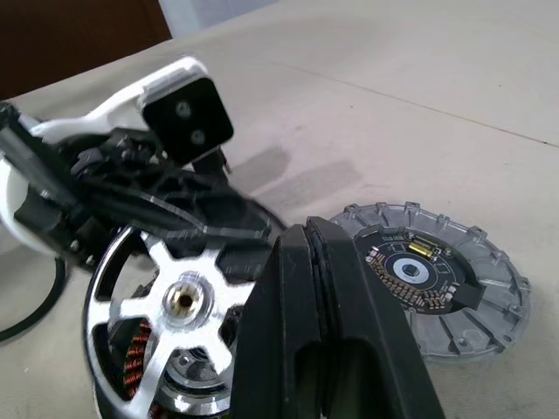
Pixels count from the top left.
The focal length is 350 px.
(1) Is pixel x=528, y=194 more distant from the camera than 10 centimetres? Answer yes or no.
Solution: yes
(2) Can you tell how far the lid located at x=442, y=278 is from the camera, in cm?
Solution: 14.6 centimetres
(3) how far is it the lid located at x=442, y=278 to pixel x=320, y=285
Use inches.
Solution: 4.0 inches
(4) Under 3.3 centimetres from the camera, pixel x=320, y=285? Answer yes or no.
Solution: no
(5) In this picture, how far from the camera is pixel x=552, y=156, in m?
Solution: 0.208 metres
